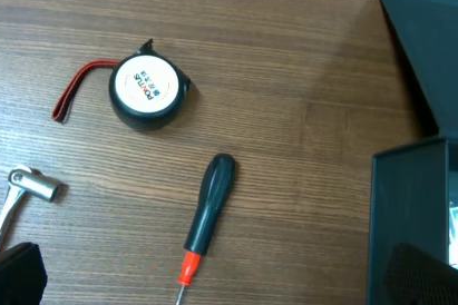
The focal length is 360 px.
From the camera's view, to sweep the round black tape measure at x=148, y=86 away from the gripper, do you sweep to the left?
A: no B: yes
B
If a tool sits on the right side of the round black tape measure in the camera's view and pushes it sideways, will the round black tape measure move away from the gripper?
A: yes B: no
A
